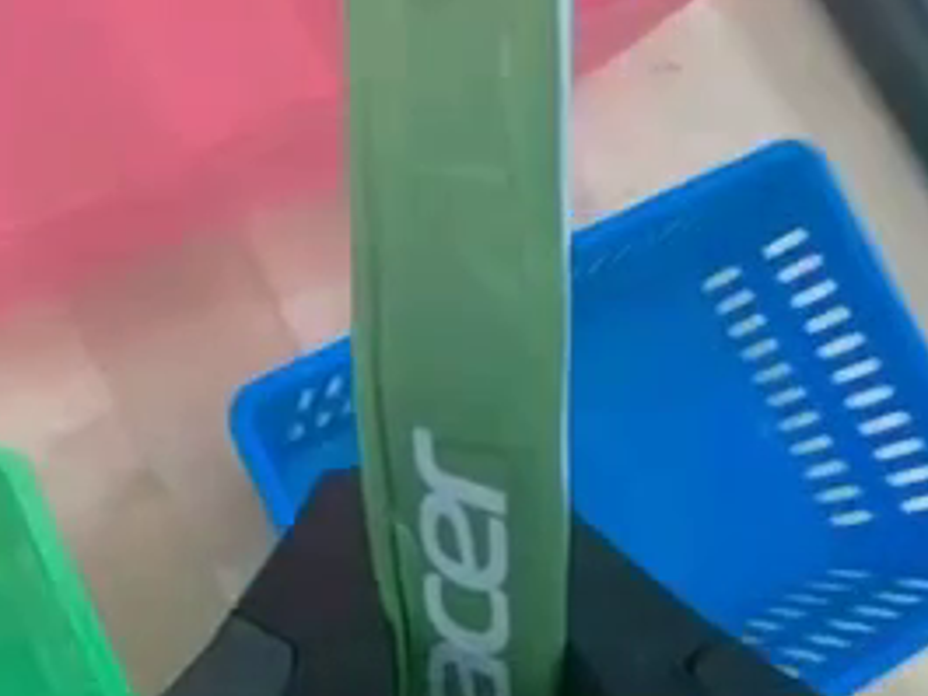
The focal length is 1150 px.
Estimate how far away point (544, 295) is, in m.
0.066
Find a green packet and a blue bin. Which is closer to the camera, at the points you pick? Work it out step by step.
Green packet: pixel (464, 428), depth ≈ 6.9 cm
Blue bin: pixel (782, 463), depth ≈ 30.3 cm
Comparison: 6.9 < 30.3
Closer to the camera: green packet
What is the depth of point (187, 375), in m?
0.285
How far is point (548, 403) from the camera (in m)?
0.068
